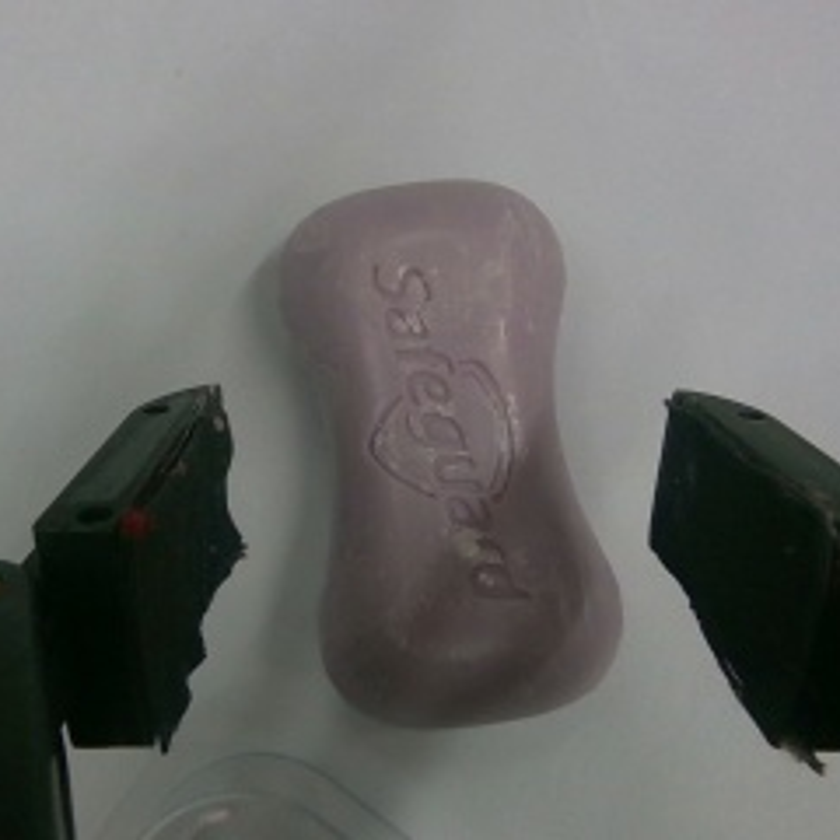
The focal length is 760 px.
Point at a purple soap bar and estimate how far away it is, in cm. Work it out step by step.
Location: (470, 596)
Edge pixels: (418, 187), (482, 722)
Size in the image = sqrt((482 - 418)**2 + (722 - 187)**2) = 539 px
Real size ~ 9.0 cm
Distance = focal length * real size / size in the image = 760 * 9.0 / 539 = 12.7 cm
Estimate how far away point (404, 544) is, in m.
0.120
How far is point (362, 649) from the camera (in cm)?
12.1
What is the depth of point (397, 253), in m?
0.127
